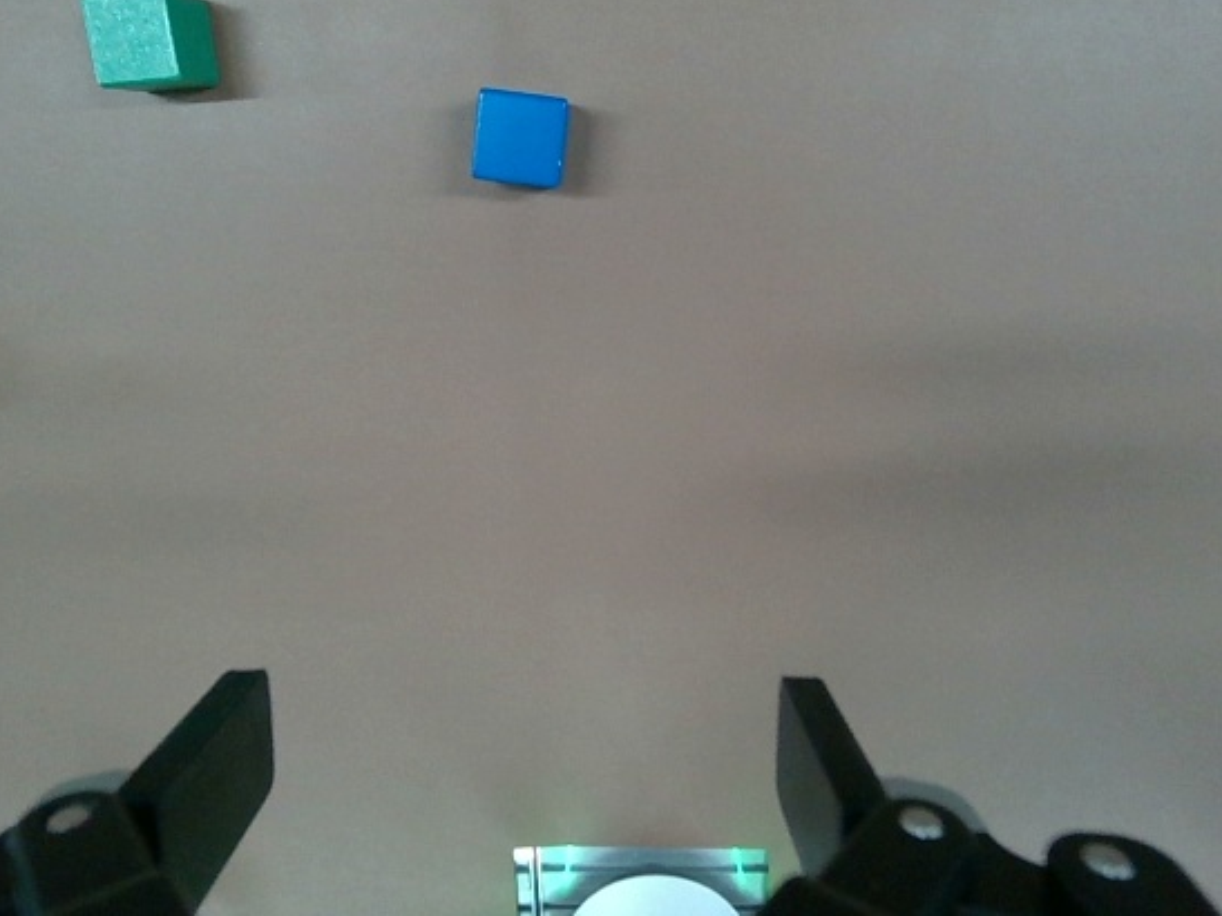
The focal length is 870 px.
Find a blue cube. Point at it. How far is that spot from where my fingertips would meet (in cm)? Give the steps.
Where the fingertips would meet: pixel (534, 698), depth ≈ 16.4 cm
Blue cube: pixel (523, 139), depth ≈ 48.4 cm
Ahead = object depth - fingertip depth = 48.4 - 16.4 = 32.0 cm
Right of the fingertips ≈ -2.7 cm
Down from the fingertips ≈ -19.6 cm
Total distance = sqrt(ahead^2 + right^2 + down^2) = sqrt(32.0^2 + (-2.7)^2 + (-19.6)^2) = 37.6 cm
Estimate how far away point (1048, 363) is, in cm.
55.3
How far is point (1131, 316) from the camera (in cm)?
54.3
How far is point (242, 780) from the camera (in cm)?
13.8
